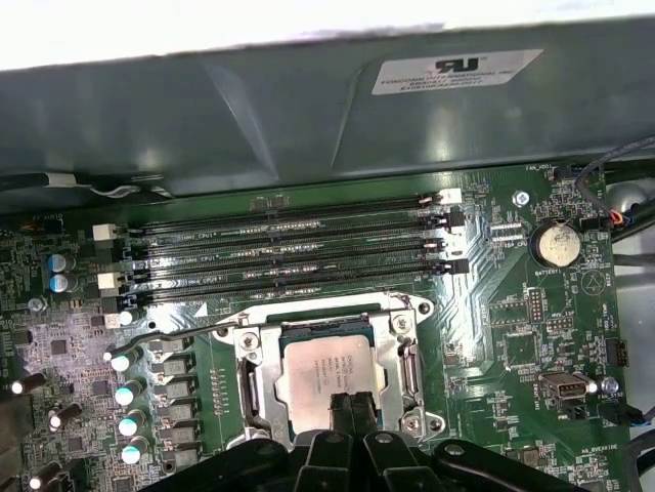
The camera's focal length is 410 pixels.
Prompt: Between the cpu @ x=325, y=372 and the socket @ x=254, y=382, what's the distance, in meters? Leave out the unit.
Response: 0.033

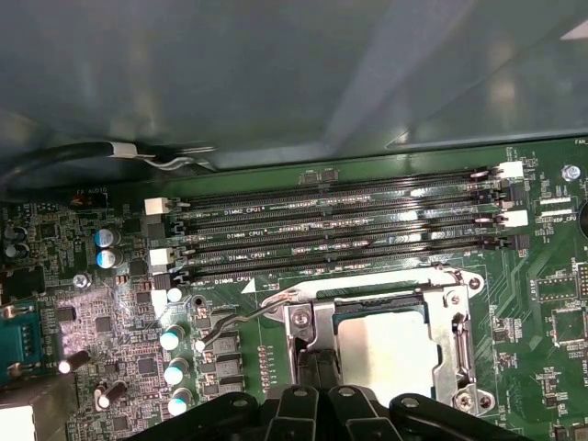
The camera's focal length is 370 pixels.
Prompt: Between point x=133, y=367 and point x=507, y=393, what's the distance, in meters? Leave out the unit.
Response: 0.174

